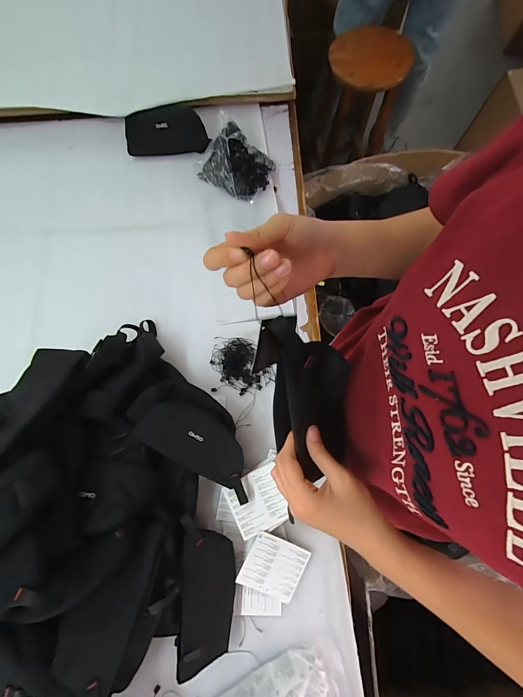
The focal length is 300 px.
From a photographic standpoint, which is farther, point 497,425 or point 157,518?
point 157,518

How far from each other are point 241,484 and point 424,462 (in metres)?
0.366

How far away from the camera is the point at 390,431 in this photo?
10.34 inches

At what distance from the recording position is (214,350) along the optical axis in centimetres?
60.7

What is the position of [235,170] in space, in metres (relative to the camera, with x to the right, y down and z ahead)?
(-0.057, -0.383, 0.647)

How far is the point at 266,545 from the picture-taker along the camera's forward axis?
50.0 centimetres

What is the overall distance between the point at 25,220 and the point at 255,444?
708mm

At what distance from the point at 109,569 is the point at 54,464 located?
161mm

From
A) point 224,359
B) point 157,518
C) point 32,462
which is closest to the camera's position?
point 32,462

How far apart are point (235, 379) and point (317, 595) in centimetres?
39.0

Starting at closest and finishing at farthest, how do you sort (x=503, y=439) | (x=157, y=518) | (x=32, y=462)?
1. (x=503, y=439)
2. (x=32, y=462)
3. (x=157, y=518)

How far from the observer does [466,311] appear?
194 millimetres

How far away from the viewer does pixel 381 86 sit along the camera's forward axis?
0.992 m

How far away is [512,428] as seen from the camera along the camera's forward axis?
6.76 inches

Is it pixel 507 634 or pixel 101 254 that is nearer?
pixel 507 634

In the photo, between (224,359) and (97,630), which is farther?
(224,359)

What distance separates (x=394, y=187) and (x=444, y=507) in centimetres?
106.1

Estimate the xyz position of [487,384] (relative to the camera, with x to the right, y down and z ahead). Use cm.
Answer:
(13.8, 2.2, 18.3)

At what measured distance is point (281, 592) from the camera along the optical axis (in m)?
0.500

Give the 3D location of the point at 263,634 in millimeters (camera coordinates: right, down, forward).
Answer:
(3, 466, 491)

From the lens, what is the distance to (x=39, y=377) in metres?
0.469

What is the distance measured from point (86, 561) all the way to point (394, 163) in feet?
3.902

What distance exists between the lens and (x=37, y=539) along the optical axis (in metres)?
0.384
